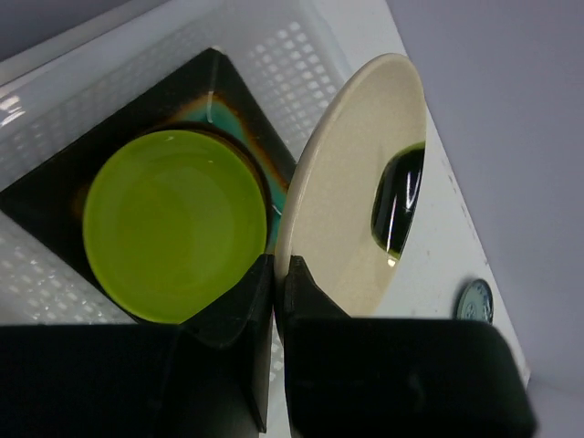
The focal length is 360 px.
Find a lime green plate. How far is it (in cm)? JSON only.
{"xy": [175, 232], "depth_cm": 26.7}
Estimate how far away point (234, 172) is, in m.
0.285
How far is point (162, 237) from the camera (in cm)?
26.1
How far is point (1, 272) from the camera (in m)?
0.244
